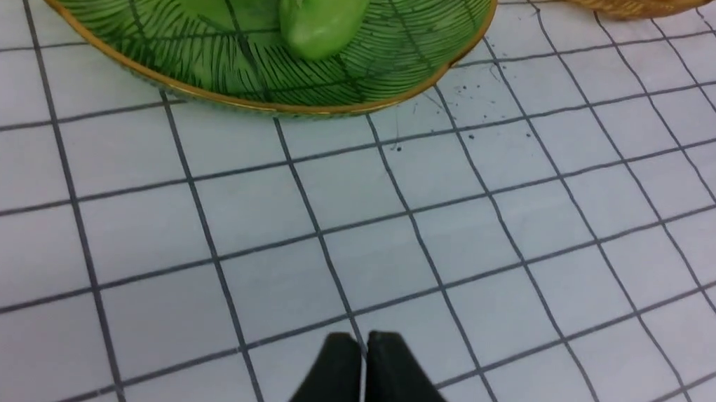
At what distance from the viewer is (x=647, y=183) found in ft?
1.196

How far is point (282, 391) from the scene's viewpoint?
9.82 inches

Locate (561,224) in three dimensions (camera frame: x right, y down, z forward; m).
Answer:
(0.106, 0.012, 0.332)

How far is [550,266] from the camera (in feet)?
1.039

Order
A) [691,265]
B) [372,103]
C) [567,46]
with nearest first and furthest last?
[372,103] → [691,265] → [567,46]

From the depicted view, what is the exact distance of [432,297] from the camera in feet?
0.947

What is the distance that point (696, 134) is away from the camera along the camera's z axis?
39.7 cm

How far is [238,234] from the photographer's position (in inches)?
10.85

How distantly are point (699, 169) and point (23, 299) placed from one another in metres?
0.365

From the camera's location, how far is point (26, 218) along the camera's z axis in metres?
0.253

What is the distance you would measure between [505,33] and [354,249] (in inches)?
7.25

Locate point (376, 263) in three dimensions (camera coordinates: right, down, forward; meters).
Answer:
(0.009, 0.029, 0.289)

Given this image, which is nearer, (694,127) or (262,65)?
(262,65)

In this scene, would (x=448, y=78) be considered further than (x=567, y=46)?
No

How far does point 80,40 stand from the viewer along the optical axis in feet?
0.980

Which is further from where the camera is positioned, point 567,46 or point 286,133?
point 567,46

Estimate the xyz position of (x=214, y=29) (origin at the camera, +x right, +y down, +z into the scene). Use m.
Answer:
(-0.072, -0.087, 0.323)

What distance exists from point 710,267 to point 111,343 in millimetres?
306

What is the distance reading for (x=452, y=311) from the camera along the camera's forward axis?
0.947 ft

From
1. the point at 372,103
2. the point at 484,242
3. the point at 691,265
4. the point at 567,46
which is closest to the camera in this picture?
the point at 372,103

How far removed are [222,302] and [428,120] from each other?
14.8cm

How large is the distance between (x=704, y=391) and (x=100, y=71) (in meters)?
0.325

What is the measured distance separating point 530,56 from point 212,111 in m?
0.197
